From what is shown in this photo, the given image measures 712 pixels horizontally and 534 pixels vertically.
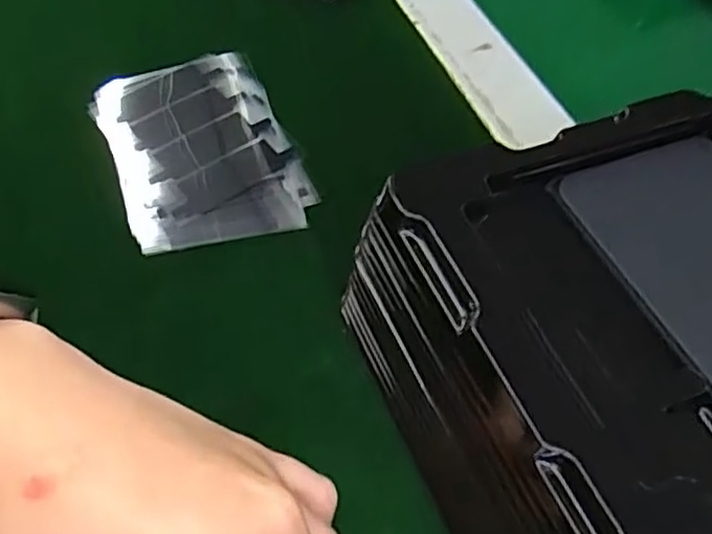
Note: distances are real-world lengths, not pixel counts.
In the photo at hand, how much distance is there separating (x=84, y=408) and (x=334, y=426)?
107 millimetres

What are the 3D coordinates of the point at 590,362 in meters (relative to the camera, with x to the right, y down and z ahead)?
(0.061, 0.025, 0.201)

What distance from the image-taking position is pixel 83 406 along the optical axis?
17.5 centimetres

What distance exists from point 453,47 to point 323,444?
0.760ft

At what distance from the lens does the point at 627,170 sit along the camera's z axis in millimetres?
238

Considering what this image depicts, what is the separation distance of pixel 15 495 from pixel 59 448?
0.049ft

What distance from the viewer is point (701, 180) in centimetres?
24.2

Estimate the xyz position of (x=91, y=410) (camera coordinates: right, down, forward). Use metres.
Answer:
(-0.073, 0.039, 0.176)

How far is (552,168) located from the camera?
0.229 m

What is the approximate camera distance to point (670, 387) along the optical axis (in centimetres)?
19.5

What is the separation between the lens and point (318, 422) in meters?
0.259

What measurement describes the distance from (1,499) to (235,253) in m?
0.144

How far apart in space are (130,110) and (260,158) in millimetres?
72

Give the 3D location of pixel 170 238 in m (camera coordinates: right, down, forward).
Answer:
(-0.082, -0.013, 0.279)

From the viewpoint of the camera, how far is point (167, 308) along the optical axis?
0.268 m

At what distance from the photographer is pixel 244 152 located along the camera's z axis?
1.014 ft

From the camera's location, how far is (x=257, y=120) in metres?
0.321
